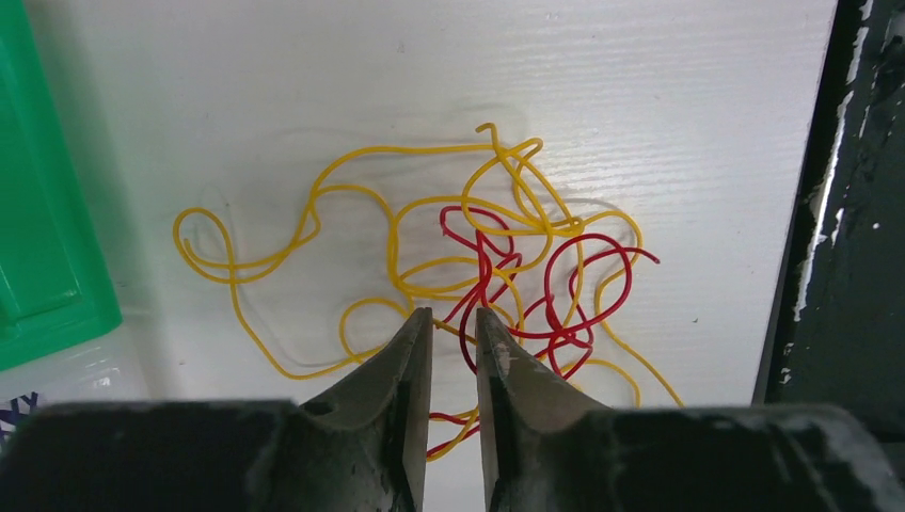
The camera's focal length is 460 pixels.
Prompt: By how much, and which way, is the green tray seen at (58,298) off to the side of the gripper? (Unit: centimeters)
Response: 13.6 cm to the left

Prompt: Say the depth of the green tray seen at (58,298). (Unit: centimeters)
Response: 15.7 cm

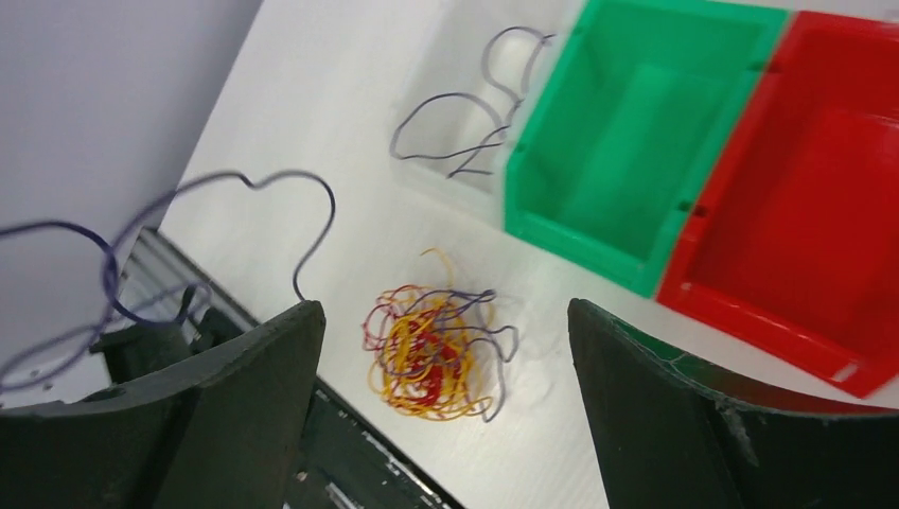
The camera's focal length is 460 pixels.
Prompt: By how much, and which way, is the green box seen at (663,60) off to the side of the gripper? (Unit: centimeters)
Response: 16.5 cm to the right

Prompt: Say the depth of the green box seen at (663,60). (Unit: centimeters)
Response: 34.5 cm

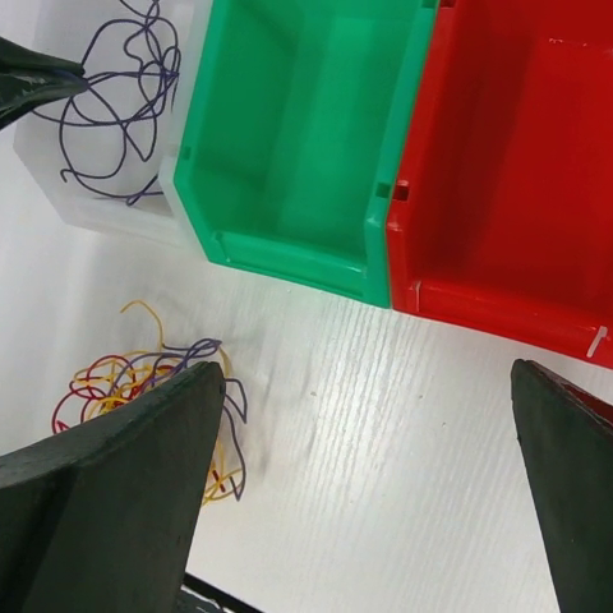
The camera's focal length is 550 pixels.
Prompt: By how much, and which way, is the red box seen at (565,98) off to the side of the gripper? (Unit: centimeters)
Response: 11.1 cm to the right

Prompt: Say the depth of the red box seen at (565,98). (Unit: centimeters)
Response: 30.5 cm

